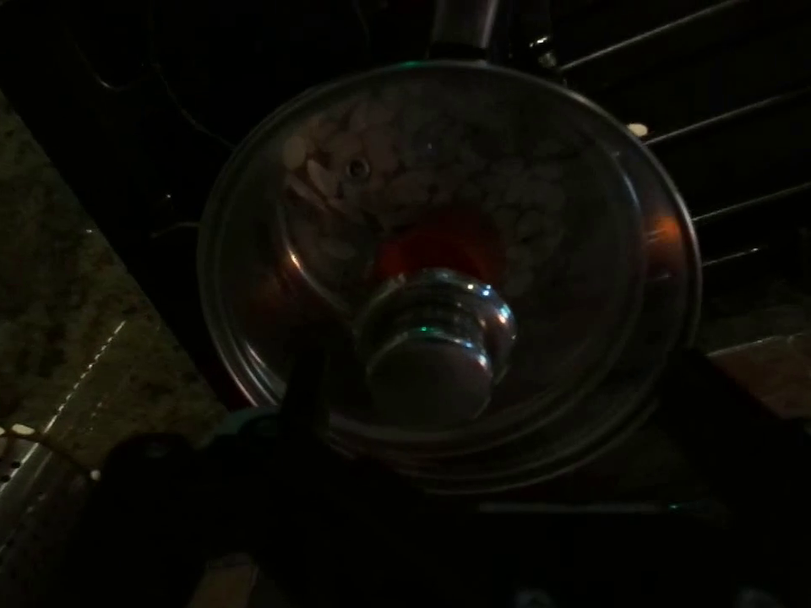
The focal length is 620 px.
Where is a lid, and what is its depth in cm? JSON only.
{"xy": [425, 233], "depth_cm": 29.2}
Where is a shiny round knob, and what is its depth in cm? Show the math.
Location: (436, 332)
Opposite edges: (420, 272), (456, 423)
Size in the image = sqrt((456 - 420)**2 + (423 - 272)**2) = 155 px
Physical size ~ 5.4 cm
Distance = focal length * physical size / size in the image = 620 * 5.4 / 155 = 21.6 cm
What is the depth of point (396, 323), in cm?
21.1
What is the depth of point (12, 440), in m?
0.541
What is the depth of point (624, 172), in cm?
21.6
